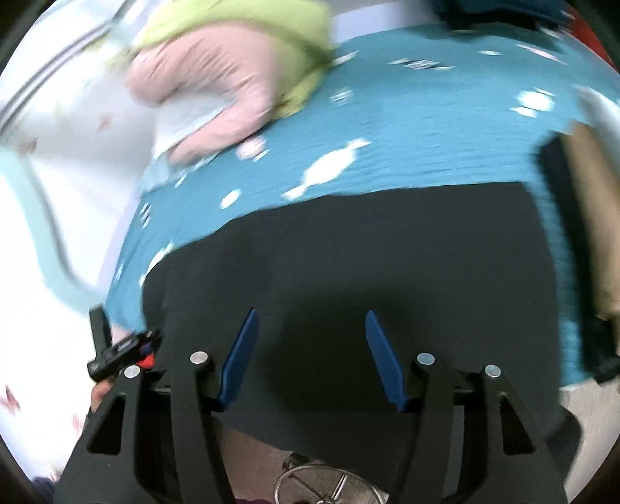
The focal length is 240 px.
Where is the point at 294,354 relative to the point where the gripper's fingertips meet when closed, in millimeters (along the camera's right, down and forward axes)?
(-12, 53, 76)

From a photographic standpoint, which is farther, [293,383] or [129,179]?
[129,179]

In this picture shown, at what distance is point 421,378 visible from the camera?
0.07 meters

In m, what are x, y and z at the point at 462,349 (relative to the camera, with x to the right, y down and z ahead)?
(0.118, 0.071, 0.144)

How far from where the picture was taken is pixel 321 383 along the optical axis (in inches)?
7.21

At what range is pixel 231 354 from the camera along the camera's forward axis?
7.9 centimetres

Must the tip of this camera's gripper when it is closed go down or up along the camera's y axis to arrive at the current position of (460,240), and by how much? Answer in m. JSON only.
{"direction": "up", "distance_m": 0.049}

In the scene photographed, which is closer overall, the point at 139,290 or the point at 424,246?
the point at 424,246

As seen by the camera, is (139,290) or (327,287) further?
(139,290)

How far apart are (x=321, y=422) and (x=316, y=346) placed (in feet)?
0.23

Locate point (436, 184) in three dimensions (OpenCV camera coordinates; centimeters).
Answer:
(14.1, -7.8, 22.6)

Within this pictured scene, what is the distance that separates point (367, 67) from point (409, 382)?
1.966 ft

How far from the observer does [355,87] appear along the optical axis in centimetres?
38.9

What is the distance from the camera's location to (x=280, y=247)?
0.26 meters

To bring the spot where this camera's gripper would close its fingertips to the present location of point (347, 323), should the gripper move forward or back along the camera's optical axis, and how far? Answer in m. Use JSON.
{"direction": "forward", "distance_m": 0.069}

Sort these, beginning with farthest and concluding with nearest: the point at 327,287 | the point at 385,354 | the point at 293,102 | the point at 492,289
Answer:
1. the point at 293,102
2. the point at 327,287
3. the point at 492,289
4. the point at 385,354

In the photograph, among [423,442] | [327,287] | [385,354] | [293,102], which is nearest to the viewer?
[423,442]

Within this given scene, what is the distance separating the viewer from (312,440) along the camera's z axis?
0.16m

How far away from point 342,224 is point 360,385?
15.5 centimetres

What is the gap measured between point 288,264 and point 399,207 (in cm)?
12.8

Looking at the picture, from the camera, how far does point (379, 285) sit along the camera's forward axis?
200 millimetres

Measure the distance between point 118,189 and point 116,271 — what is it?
365 mm

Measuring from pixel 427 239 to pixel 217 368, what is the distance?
7.57 inches

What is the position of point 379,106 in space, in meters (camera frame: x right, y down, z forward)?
(0.119, -0.246, 0.329)

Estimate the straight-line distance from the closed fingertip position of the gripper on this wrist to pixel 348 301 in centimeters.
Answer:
8.5

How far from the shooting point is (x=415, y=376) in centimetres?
6.7

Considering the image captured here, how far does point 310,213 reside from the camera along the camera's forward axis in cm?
26.9
